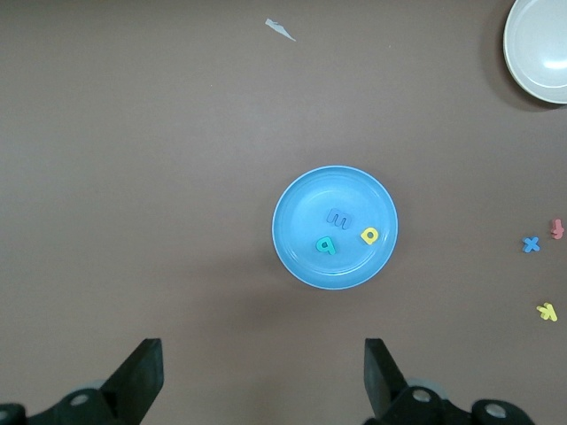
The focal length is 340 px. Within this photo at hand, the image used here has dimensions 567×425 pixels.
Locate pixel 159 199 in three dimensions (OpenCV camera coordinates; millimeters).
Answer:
(-204, -27, 553)

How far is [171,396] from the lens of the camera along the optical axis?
591 mm

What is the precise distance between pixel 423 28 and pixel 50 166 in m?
0.63

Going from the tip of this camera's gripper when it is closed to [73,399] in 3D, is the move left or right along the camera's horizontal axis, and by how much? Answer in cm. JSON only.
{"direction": "left", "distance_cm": 5.4}

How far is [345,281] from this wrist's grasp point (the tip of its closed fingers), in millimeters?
405

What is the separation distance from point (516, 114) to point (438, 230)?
222 millimetres

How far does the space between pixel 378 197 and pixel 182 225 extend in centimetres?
31.8

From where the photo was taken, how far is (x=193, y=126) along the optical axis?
54.1cm

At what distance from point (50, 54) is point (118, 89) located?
0.378 feet

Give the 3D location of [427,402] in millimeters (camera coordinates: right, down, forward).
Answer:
(42, 55, 100)

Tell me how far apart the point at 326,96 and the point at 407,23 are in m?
0.17

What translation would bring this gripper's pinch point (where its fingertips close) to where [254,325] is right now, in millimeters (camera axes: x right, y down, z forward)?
(-43, 122, 414)

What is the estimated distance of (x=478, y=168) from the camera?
55.3 cm

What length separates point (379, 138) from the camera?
54.6 cm

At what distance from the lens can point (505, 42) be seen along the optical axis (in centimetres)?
51.5

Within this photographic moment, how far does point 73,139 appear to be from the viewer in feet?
1.77

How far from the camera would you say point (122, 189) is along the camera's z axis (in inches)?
21.69

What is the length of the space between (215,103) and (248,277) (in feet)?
0.94

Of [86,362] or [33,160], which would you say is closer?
[33,160]

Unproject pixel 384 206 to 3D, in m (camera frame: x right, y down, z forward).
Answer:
(0.155, -0.015, 0.543)

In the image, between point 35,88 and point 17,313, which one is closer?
point 35,88

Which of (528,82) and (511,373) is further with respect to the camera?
(511,373)

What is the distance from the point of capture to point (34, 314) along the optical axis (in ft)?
1.88

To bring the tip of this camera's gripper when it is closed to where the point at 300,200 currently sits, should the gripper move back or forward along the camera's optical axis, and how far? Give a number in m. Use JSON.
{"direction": "forward", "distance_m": 0.385}

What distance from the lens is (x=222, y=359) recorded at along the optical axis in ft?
1.92
